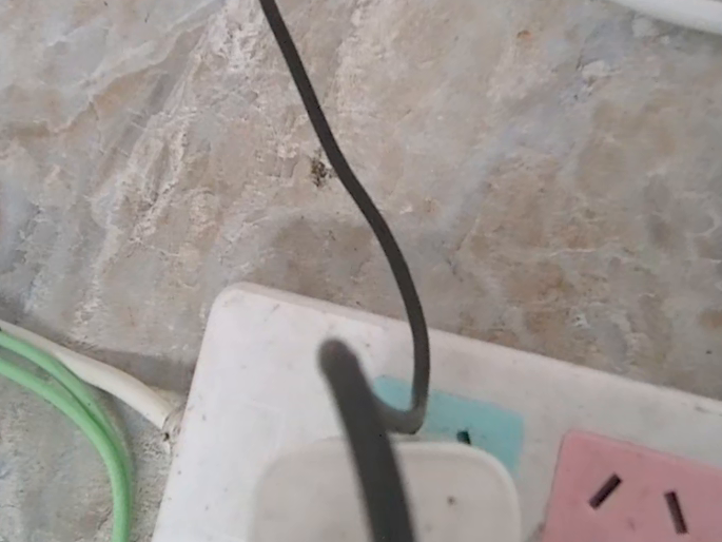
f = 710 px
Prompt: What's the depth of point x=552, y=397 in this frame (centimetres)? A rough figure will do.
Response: about 15 cm

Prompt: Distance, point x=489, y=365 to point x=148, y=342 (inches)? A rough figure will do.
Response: about 4 in

